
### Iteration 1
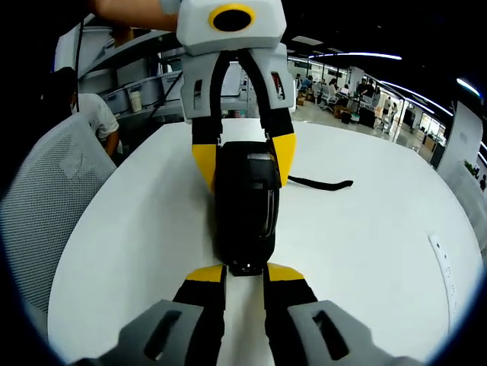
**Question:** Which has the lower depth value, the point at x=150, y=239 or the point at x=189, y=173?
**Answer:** the point at x=150, y=239

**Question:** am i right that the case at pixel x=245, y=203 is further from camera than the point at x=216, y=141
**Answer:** no

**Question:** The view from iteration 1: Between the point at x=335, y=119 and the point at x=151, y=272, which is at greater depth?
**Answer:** the point at x=335, y=119


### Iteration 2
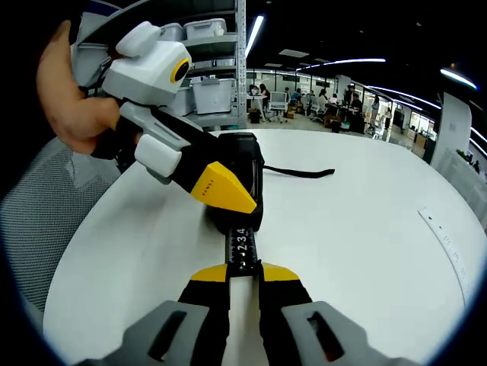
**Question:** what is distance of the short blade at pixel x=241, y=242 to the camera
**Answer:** approximately 134 mm

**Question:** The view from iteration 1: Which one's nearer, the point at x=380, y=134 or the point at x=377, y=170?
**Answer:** the point at x=377, y=170

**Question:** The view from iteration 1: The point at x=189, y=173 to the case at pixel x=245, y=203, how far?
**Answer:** approximately 161 mm

